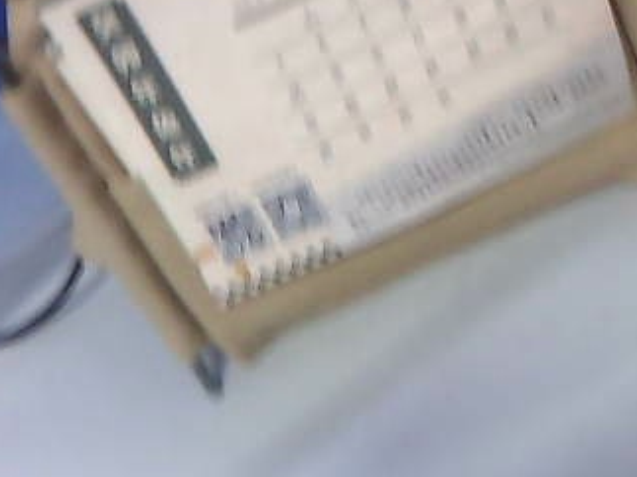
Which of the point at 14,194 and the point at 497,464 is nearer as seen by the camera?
the point at 497,464

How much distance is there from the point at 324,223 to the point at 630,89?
11.1 cm

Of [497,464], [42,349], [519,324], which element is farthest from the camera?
[42,349]

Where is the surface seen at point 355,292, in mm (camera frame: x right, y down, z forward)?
(14, 20, 323)

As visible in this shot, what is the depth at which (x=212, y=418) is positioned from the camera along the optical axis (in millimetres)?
329

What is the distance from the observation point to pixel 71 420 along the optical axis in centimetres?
35.7

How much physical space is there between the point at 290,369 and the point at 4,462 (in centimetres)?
11.8

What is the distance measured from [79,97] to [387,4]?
9.8 centimetres

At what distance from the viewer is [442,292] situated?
1.055 ft

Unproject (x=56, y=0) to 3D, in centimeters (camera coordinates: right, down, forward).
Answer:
(-7.6, -6.9, 27.1)

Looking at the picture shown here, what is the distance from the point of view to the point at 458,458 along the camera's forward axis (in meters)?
0.279

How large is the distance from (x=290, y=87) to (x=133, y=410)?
143mm

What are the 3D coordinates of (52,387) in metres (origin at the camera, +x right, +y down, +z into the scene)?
(-0.105, 0.059, 0.373)

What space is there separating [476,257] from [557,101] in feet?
0.222

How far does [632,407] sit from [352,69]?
0.135 m

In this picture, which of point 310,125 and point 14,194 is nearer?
point 310,125

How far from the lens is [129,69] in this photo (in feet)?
0.919

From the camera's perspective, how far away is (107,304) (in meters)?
0.390

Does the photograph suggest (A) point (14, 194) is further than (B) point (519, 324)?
Yes

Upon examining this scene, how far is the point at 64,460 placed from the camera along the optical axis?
0.346 m

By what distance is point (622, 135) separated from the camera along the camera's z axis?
29.6 cm

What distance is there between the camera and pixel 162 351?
36.0 cm

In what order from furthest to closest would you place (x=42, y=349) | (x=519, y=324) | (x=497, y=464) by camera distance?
1. (x=42, y=349)
2. (x=519, y=324)
3. (x=497, y=464)
